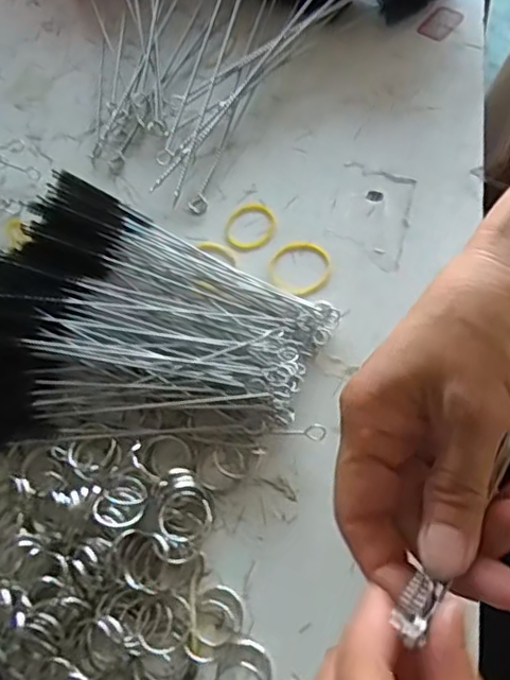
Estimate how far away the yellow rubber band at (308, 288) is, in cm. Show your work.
Edges: (267, 267), (331, 267)
True span ≈ 3.9 cm
Span in the image = 331 − 267 = 64 px
Focal length ≈ 610 px
Distance = focal length × true span / span in the image = 610 × 3.9 / 64 = 37.2 cm
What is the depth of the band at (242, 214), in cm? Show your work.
Edges: (224, 227), (276, 227)
True span ≈ 3.4 cm
Span in the image = 276 − 224 = 52 px
Distance = focal length × true span / span in the image = 610 × 3.4 / 52 = 39.9 cm
